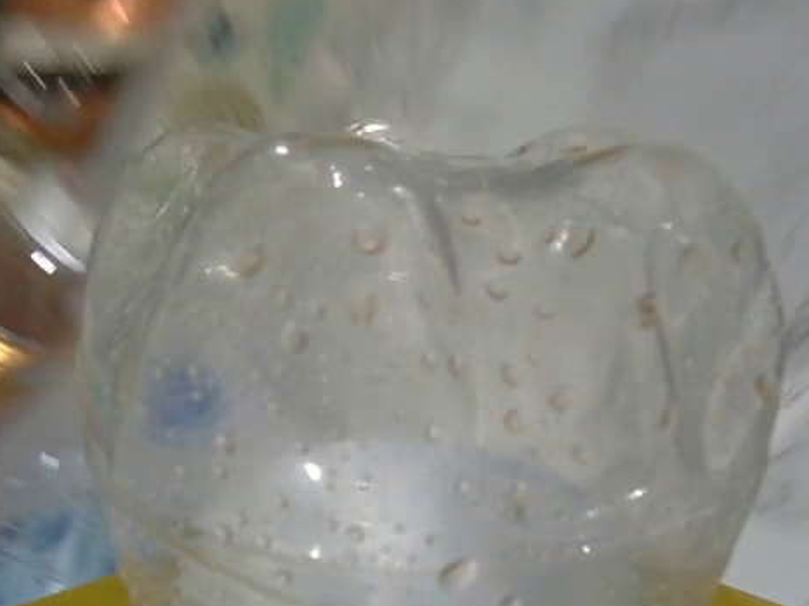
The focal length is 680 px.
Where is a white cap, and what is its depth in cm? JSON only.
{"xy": [49, 209], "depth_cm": 19.1}
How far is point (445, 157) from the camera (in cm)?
20.8
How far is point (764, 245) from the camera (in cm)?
19.8
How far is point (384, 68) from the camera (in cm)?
21.3
